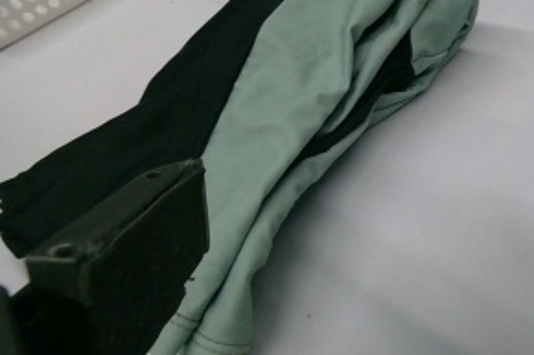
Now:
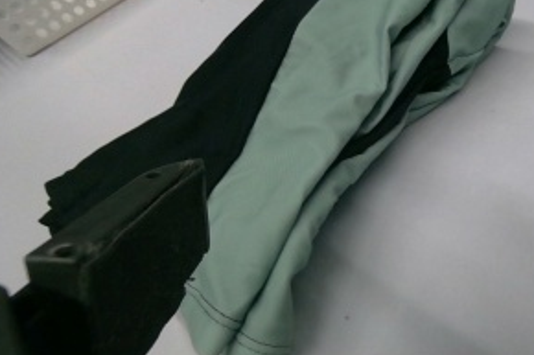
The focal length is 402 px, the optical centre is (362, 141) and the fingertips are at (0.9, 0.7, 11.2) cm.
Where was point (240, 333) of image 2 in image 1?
[197, 333]
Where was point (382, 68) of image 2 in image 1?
[345, 68]
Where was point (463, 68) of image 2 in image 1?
[427, 69]
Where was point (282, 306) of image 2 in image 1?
[241, 304]
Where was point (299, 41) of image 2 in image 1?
[263, 40]
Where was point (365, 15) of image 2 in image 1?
[329, 15]
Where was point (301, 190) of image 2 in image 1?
[261, 188]
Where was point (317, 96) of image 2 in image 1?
[280, 95]
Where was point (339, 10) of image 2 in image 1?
[304, 10]
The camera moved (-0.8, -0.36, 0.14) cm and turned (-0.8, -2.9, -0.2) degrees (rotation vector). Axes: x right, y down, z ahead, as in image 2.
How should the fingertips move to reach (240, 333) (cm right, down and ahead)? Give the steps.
Match in image 1: (197, 333)
Lens distortion: small
Without the rotation = (197, 333) rotated by (0.8, 2.9, 0.2) degrees = (221, 322)
Disparity in x = 221 − 240 = -19 px
Pixels from centre = 221 − 362 = -141 px
Depth = (focal length × move right − pixels from centre × move ahead) ÷ disparity = (402 × (-0.8) − (-141) × 0.14) ÷ (-19) = (-321.6 − (-19.74)) ÷ (-19) = -301.86 ÷ (-19) = 15.9 cm
Right of the camera = (x − centre x) × depth ÷ focal length = (240 − 362) × 15.9 ÷ 402 = -4.8 cm
Down from the camera = (y − centre y) × depth ÷ focal length = (333 − 141) × 15.9 ÷ 402 = 7.6 cm
From the fingertips = (right, down, depth) − fingertips = (-4.8, 7.6, 15.9) − (0.9, 0.7, 11.2) = (-5.7, 6.9, 4.7) cm
If I closed now, would that point be between the fingertips? no
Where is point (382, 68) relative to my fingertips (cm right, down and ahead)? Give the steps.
Match in image 1: (345, 68)
Lens distortion: small
Without the rotation = (345, 68) rotated by (0.8, 2.9, 0.2) degrees = (366, 62)
Disparity in x = 366 − 382 = -16 px
Pixels from centre = 366 − 362 = 4 px
Depth = (focal length × move right − pixels from centre × move ahead) ÷ disparity = (402 × (-0.8) − 4 × 0.14) ÷ (-16) = (-321.6 − 0.56) ÷ (-16) = -322.16 ÷ (-16) = 20.1 cm
Right of the camera = (x − centre x) × depth ÷ focal length = (382 − 362) × 20.1 ÷ 402 = 1.0 cm
Down from the camera = (y − centre y) × depth ÷ focal length = (68 − 141) × 20.1 ÷ 402 = -3.7 cm
From the fingertips = (right, down, depth) − fingertips = (1.0, -3.7, 20.1) − (0.9, 0.7, 11.2) = (0.1, -4.4, 8.9) cm
If I closed now, would that point be between the fingertips? no
